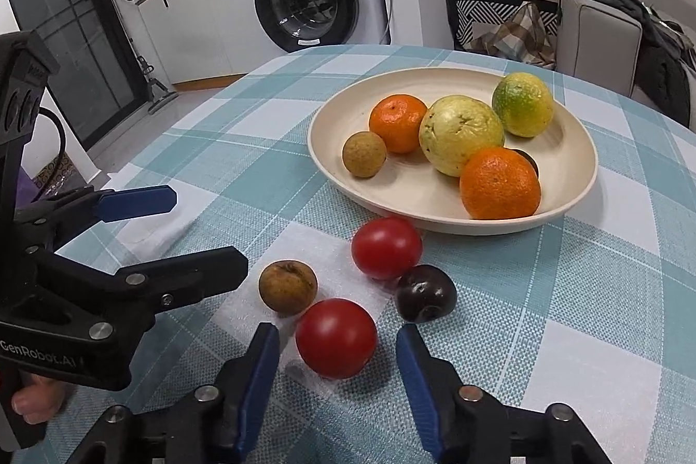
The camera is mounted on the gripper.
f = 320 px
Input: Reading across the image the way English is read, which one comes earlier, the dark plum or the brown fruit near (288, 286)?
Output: the brown fruit
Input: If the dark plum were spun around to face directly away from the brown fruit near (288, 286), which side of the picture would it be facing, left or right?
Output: right
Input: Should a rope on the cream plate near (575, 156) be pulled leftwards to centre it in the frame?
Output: yes
